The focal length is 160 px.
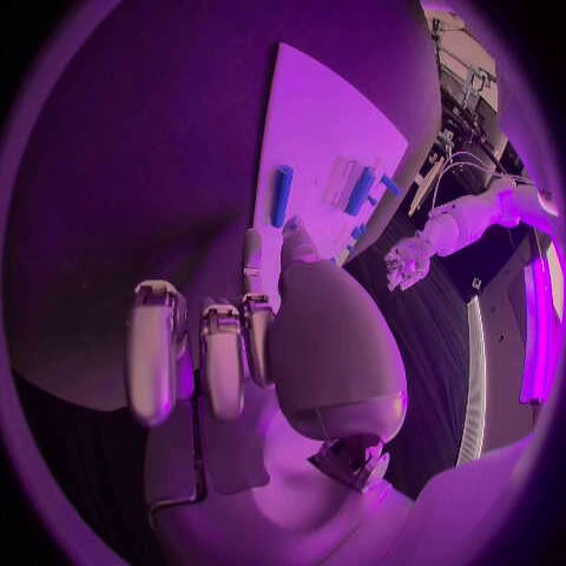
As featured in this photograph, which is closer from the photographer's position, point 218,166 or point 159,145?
point 159,145

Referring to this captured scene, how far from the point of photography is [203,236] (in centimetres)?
13.3

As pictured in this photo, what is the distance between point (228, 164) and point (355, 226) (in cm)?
34.0

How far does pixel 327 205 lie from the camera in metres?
0.222

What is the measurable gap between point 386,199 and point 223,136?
0.520m

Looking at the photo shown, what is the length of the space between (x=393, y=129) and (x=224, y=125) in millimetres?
294

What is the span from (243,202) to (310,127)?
3.38 inches

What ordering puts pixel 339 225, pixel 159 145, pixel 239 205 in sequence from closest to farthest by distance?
pixel 159 145 < pixel 239 205 < pixel 339 225

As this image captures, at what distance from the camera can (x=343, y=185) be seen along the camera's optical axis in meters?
0.195

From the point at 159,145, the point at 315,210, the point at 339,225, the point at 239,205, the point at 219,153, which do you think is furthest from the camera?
the point at 339,225

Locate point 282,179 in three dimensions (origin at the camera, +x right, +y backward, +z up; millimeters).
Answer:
(2, -128, 72)

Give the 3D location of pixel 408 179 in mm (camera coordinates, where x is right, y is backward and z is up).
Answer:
(502, -452, 322)

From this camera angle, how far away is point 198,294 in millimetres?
171

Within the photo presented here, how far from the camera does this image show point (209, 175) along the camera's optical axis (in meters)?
0.101

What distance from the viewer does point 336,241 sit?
1.117 feet

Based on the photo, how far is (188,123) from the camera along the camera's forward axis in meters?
0.069

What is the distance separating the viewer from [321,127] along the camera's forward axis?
12.6cm

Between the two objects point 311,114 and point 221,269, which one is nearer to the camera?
point 311,114

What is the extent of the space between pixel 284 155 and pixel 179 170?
0.291ft

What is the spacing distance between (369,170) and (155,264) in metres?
0.276

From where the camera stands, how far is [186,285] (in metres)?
0.153

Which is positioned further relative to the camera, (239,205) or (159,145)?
(239,205)

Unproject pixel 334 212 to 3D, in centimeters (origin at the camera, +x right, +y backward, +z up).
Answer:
(9.1, -25.0, 9.4)
